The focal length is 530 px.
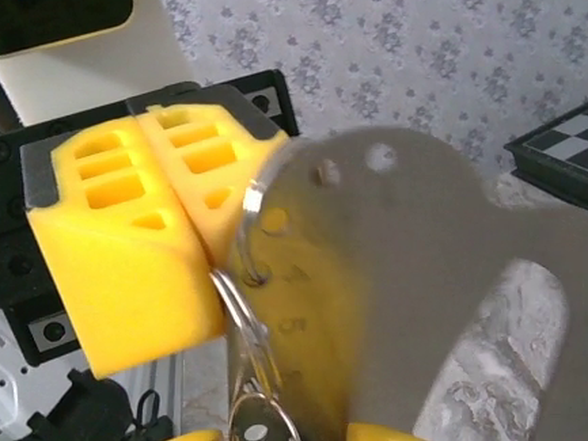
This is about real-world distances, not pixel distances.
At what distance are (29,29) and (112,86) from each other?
2.7cm

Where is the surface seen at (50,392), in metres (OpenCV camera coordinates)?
(-0.201, 0.143, 0.423)

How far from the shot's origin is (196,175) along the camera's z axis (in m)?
0.09

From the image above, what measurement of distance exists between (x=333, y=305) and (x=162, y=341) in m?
0.03

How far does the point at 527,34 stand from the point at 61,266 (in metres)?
0.77

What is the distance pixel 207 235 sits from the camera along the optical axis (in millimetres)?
79

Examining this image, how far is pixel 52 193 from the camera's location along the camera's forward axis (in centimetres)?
9.4

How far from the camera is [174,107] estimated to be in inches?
4.94

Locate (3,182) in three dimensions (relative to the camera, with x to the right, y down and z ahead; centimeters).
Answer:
(-7.6, -1.0, 13.8)

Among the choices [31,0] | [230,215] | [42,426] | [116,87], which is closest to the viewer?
[230,215]

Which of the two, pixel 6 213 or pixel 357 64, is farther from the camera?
pixel 357 64

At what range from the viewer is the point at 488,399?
429 mm

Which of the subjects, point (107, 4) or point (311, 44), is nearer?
point (107, 4)

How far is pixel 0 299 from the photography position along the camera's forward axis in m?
0.14

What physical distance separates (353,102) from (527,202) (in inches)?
9.97

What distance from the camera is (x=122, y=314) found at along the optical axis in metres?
0.09

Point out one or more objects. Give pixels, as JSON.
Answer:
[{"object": "flat grey metal tag", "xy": [455, 277]}]

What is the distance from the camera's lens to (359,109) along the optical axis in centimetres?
72.1
